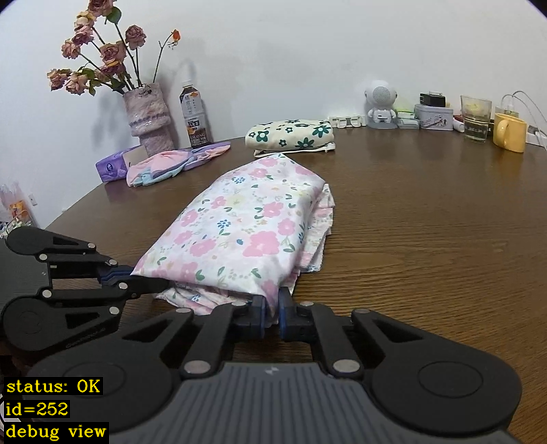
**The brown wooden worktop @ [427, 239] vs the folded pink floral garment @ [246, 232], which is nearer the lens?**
The folded pink floral garment.

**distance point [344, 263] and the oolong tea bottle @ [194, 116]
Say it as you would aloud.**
Six hundred fifty-nine millimetres.

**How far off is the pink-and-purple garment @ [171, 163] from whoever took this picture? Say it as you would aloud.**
Five hundred twenty-four millimetres.

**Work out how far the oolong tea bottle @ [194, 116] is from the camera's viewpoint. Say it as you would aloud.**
Six hundred seventy-four millimetres.

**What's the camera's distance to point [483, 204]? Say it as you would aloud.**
Two hundred thirty-four millimetres.

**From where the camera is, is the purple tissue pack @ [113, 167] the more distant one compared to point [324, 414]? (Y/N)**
Y.

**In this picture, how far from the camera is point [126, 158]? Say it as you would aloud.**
Five hundred eighty-nine millimetres.

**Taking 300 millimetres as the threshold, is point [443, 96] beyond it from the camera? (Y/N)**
Y.

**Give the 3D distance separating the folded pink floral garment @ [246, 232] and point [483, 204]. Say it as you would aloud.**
Two hundred eighty-eight millimetres.

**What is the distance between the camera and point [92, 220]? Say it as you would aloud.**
Four hundred seven millimetres.

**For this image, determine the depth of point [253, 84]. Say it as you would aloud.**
Six hundred sixty-two millimetres.

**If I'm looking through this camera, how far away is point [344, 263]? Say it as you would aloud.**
Two hundred eight millimetres.

